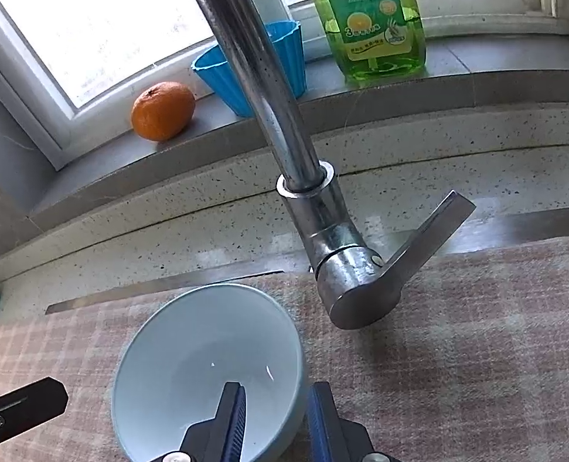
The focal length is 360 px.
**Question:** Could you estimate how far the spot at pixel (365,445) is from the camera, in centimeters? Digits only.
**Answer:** 7.9

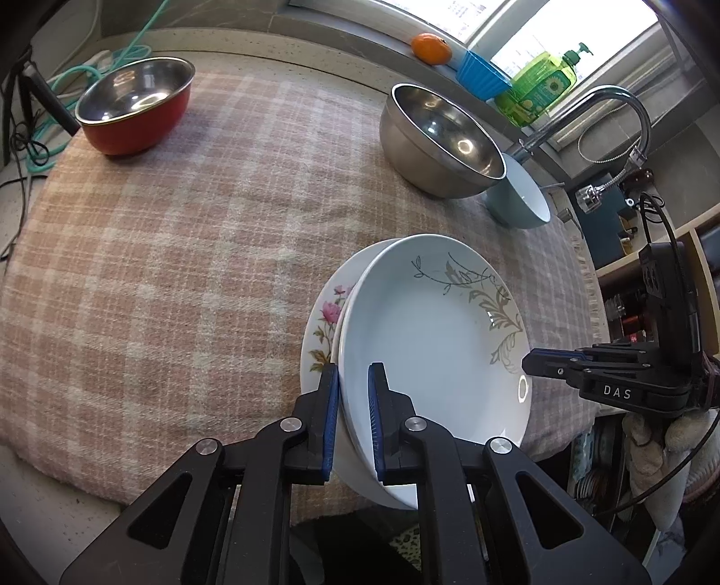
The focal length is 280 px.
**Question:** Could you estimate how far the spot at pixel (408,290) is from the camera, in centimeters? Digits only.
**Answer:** 17.2

